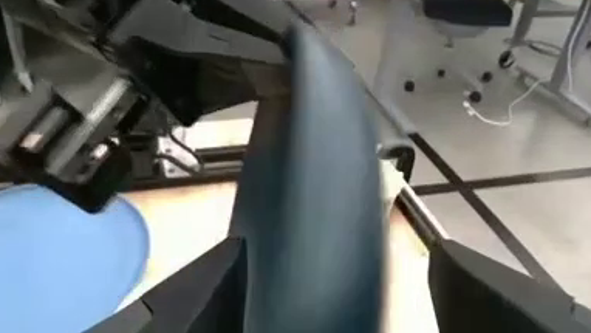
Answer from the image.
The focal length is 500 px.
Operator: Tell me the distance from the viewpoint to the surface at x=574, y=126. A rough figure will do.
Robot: Roughly 288cm.
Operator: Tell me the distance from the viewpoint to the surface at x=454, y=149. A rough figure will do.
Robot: Roughly 253cm.
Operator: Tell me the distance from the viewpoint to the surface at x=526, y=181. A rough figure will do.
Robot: Roughly 233cm.
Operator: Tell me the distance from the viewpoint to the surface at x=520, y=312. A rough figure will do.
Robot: Roughly 7cm.
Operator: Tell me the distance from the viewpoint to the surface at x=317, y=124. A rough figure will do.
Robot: Roughly 13cm.
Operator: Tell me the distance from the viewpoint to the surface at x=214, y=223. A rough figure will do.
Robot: Roughly 68cm.
